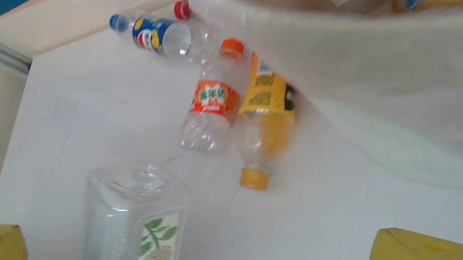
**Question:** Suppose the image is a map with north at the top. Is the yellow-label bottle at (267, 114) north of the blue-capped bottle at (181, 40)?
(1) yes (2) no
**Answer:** 2

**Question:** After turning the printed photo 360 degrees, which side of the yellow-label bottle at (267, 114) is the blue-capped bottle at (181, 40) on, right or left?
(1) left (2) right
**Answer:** 1

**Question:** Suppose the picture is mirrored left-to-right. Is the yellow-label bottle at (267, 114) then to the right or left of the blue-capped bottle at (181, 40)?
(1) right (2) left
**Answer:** 2

